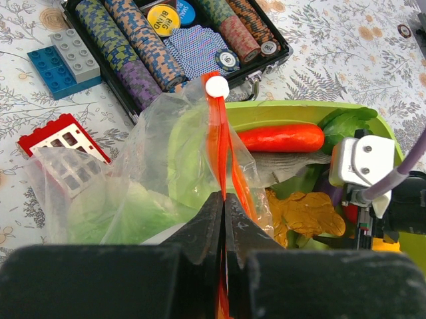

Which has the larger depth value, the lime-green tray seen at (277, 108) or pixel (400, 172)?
The lime-green tray seen at (277, 108)
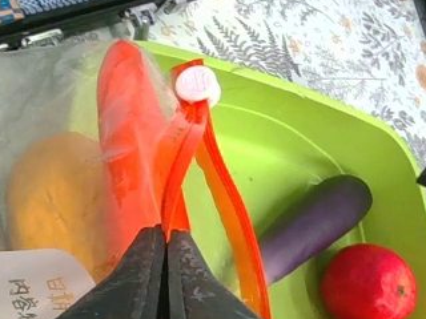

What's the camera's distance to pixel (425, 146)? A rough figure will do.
0.73 m
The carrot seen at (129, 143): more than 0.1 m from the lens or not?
Yep
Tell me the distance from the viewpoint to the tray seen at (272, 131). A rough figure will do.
0.51 m
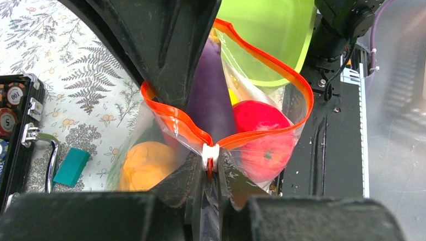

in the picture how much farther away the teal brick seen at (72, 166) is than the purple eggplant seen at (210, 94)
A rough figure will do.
0.14 m
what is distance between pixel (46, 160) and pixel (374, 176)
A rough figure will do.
0.48 m
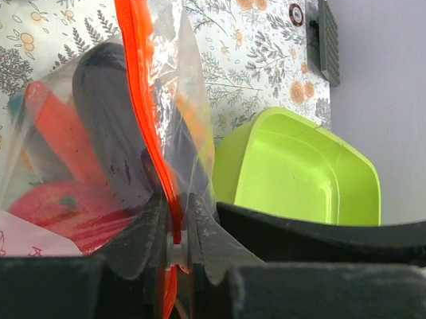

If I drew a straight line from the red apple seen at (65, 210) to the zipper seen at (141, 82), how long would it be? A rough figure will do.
0.08 m
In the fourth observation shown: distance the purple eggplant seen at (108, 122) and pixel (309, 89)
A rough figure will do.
0.53 m
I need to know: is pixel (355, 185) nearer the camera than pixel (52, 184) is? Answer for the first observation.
Yep
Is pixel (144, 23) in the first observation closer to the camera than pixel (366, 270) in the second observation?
Yep
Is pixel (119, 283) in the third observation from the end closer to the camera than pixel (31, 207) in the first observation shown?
Yep
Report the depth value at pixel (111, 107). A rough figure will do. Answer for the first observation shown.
0.40 m
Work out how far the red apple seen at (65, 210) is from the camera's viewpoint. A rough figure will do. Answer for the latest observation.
0.16 m
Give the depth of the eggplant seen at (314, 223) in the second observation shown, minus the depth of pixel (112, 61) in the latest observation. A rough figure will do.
0.34 m
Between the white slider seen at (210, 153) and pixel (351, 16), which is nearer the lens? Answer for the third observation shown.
The white slider seen at (210, 153)
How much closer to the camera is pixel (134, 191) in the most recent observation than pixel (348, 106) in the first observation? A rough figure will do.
0.26 m
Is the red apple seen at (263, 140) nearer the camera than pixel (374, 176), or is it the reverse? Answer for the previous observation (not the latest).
The red apple seen at (263, 140)
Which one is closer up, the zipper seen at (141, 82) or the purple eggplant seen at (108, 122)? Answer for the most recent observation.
The zipper
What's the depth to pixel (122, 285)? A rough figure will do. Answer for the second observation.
0.10 m
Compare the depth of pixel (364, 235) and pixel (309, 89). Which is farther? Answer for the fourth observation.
Pixel (309, 89)
